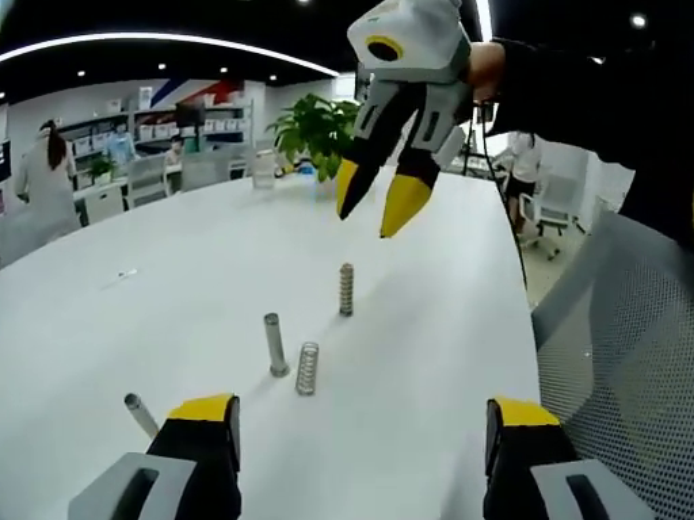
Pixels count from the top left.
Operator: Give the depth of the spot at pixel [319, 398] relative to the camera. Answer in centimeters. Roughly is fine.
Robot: 20
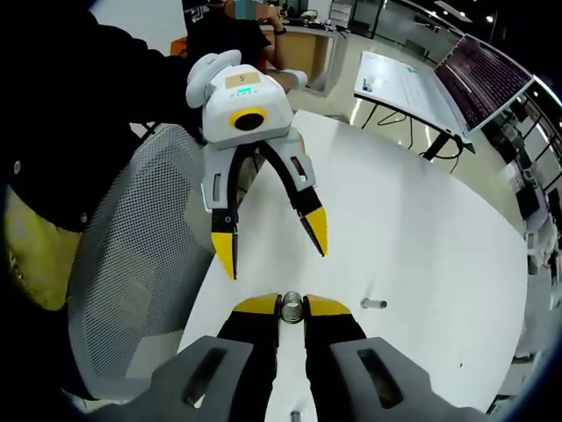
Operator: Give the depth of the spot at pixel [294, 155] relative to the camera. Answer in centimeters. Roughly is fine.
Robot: 17
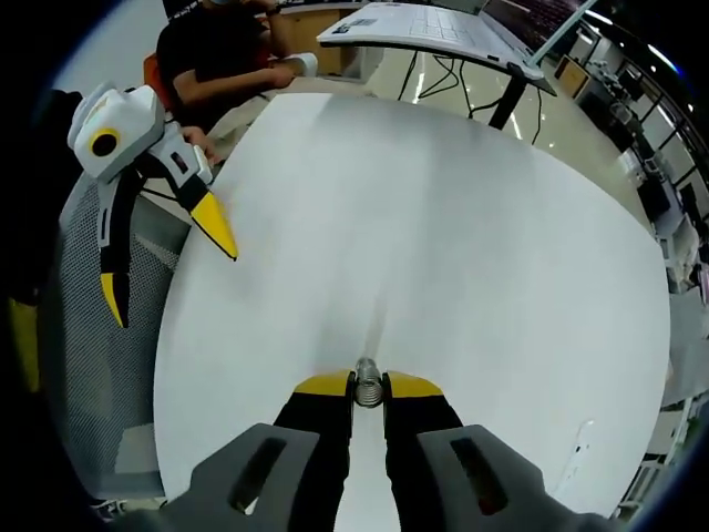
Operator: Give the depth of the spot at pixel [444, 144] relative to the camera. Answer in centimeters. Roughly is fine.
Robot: 28
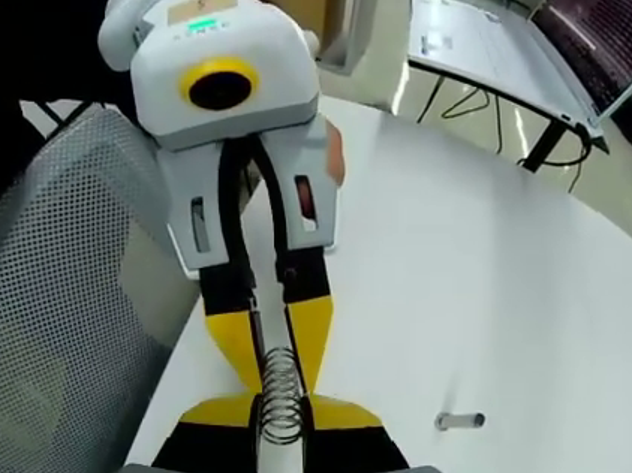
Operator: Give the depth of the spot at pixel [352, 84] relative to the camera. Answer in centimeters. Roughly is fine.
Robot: 181
